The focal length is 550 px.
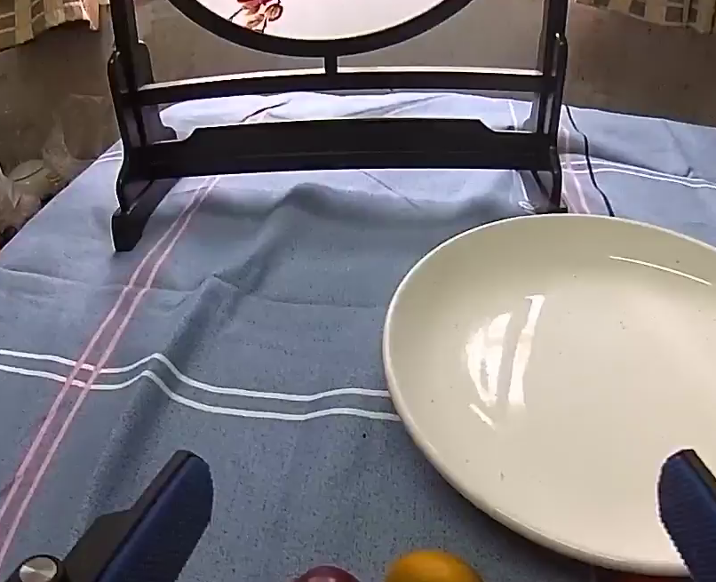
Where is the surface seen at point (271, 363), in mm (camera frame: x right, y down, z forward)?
(-49, 40, 300)

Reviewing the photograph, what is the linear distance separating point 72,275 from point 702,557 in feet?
1.364

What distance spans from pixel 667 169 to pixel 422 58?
2.254 feet

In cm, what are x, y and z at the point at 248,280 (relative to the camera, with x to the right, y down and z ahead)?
(-7.2, -0.7, 35.5)

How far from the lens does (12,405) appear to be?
274 mm

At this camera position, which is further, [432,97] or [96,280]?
[432,97]

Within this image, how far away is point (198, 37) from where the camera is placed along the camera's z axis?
1.079m

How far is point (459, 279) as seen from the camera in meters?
0.316

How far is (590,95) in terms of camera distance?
1028mm

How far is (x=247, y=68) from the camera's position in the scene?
3.621ft

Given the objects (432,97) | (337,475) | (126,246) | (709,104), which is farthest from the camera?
(709,104)

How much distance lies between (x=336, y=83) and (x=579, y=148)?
265 millimetres

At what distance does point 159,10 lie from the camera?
1.056 m

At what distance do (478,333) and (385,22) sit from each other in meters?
0.244

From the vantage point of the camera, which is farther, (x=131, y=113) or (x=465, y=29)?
(x=465, y=29)

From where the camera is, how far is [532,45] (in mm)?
992

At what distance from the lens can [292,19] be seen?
375 millimetres

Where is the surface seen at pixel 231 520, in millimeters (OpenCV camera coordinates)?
(-58, 99, 220)

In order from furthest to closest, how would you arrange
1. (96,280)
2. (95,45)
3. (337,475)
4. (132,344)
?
(95,45), (96,280), (132,344), (337,475)

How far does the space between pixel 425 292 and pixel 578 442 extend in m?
0.115

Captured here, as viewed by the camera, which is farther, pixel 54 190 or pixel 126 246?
pixel 54 190

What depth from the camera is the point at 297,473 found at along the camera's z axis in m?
0.239

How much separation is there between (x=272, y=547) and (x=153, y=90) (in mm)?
366
